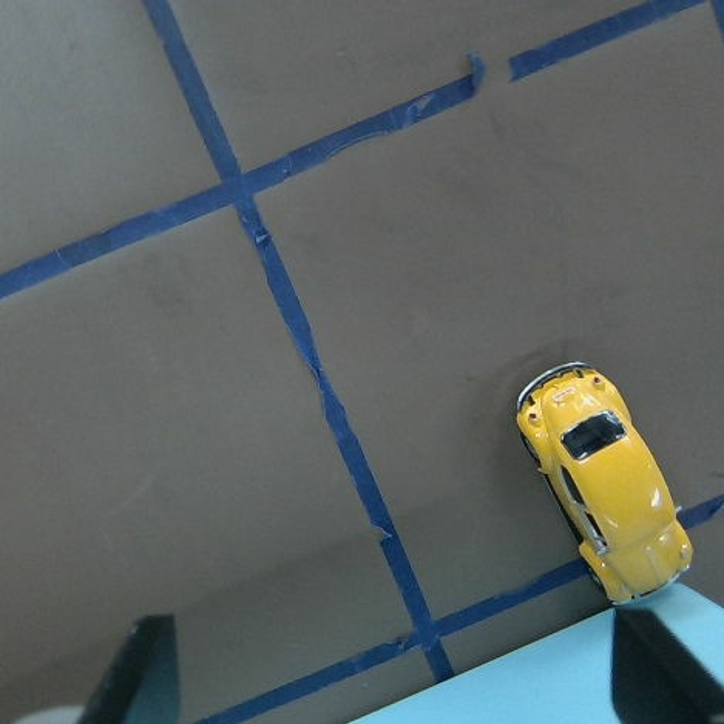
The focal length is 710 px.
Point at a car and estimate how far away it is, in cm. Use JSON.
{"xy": [592, 456], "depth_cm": 28.6}
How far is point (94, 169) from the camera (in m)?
0.287
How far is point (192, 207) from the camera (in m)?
0.292
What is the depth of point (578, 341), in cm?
31.0
